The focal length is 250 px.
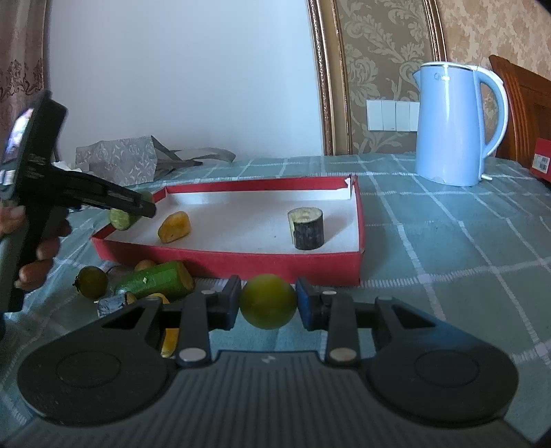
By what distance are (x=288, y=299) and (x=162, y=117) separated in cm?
90.9

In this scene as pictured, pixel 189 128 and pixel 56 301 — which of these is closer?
pixel 56 301

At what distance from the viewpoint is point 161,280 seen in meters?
0.203

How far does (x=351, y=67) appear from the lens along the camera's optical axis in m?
0.600

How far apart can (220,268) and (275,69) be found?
2.341ft

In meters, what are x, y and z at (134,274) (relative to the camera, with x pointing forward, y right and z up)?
(0.208, -0.121, -0.051)

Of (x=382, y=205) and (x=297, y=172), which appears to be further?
(x=297, y=172)

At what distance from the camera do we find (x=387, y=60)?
0.570 metres

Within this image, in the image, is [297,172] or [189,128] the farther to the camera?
[189,128]

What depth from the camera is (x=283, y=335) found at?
17.1cm

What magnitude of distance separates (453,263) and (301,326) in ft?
0.549

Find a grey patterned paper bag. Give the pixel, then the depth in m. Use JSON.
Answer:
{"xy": [117, 160], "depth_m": 0.584}

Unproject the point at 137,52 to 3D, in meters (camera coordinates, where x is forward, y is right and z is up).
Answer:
(0.733, -0.493, 0.630)

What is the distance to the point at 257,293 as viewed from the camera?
12.4 centimetres

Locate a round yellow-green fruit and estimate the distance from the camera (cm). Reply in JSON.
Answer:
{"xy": [268, 301], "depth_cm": 12.1}

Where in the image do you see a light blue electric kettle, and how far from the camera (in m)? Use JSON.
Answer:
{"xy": [451, 127], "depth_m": 0.360}

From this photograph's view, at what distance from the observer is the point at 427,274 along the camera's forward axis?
202 mm

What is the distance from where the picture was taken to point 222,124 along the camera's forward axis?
2.680ft

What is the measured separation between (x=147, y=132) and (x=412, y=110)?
0.912 metres

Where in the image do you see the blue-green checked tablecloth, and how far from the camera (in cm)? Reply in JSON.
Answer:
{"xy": [448, 248], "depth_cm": 22.8}

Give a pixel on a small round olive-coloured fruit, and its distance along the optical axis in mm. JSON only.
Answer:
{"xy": [91, 281], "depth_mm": 214}

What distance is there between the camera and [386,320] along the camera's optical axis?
0.231ft
